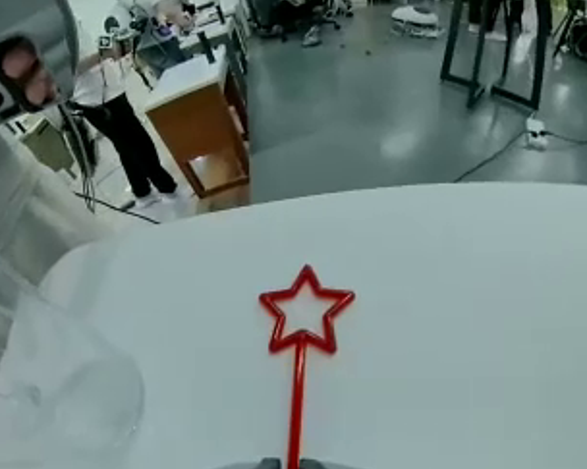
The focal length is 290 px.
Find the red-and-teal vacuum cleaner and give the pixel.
The camera can't see the red-and-teal vacuum cleaner from here.

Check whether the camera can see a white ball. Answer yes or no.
no

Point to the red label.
The camera can't see the red label from here.

